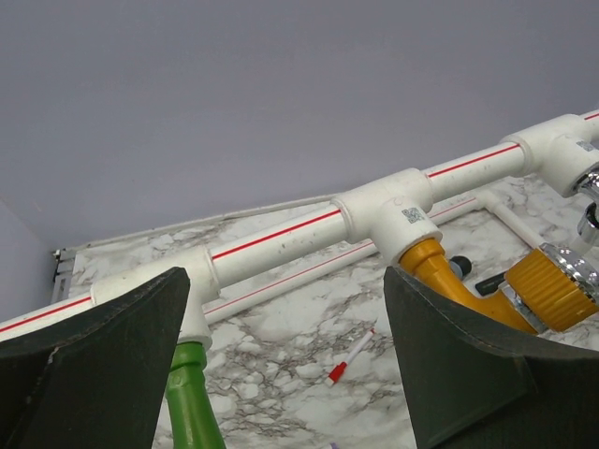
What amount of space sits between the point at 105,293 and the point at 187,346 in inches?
1.94

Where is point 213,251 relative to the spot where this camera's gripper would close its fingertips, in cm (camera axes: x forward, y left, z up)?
(6.0, 4.4, 0.6)

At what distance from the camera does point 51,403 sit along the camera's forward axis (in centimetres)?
6.7

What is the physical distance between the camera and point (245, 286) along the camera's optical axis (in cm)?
64.6

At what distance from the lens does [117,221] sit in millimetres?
711

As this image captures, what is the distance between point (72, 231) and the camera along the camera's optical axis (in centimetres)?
70.4

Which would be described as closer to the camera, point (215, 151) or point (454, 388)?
point (454, 388)

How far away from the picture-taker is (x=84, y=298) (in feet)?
0.617

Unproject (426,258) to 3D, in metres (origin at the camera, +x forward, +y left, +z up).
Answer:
(0.213, -0.072, -0.017)

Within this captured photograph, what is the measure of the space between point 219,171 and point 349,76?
0.284 meters

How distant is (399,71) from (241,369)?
0.542 m

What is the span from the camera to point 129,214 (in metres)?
0.707

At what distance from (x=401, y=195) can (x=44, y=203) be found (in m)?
0.662

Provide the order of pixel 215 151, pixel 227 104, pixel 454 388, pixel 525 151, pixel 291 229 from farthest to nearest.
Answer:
1. pixel 215 151
2. pixel 227 104
3. pixel 525 151
4. pixel 291 229
5. pixel 454 388

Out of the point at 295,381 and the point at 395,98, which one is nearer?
the point at 295,381

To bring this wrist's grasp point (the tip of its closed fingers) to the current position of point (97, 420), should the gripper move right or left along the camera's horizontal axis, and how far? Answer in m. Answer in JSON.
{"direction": "left", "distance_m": 0.040}

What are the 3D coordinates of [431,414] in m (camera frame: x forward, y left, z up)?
(0.096, -0.034, -0.049)

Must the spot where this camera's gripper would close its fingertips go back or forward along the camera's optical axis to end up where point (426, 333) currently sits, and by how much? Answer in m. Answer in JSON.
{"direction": "back", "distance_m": 0.049}

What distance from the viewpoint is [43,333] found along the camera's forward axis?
0.082 meters

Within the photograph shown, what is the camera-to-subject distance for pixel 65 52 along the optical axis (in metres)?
0.473

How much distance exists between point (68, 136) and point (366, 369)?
578 mm

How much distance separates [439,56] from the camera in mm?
605

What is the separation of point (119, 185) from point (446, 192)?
590 millimetres

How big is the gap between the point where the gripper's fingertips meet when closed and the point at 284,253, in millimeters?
70

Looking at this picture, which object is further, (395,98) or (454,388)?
(395,98)

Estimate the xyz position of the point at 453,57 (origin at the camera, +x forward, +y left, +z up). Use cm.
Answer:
(61.4, -25.5, 29.0)

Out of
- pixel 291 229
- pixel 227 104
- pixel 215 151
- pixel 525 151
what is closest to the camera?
pixel 291 229
